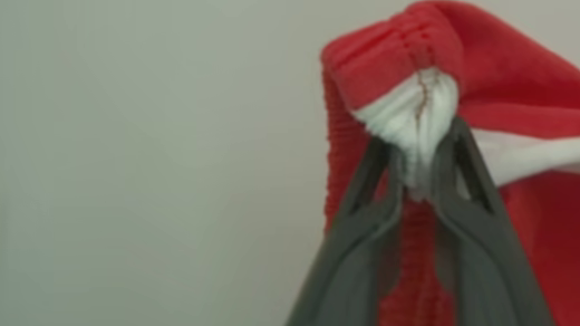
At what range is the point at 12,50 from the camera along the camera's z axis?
0.788 feet

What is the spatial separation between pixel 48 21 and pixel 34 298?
13.1 centimetres

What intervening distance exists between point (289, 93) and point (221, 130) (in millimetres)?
36

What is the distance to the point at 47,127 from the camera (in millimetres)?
256

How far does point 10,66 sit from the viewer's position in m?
0.243

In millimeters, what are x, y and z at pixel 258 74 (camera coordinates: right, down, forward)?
(-15, -42, 266)

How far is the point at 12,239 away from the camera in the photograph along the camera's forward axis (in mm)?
275

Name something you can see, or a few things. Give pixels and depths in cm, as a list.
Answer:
- plain pale wall (32, 141): 25.8 cm

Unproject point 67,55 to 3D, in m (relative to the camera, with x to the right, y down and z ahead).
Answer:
(-0.091, -0.046, 0.245)

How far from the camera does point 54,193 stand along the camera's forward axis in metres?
0.270

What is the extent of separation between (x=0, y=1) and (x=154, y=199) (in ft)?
0.351

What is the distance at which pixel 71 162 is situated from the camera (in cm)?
26.5

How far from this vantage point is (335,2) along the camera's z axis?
0.850 feet

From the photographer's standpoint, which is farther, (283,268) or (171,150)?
(283,268)

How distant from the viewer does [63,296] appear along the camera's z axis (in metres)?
0.293

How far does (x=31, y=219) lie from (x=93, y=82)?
69mm

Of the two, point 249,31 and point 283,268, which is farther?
point 283,268
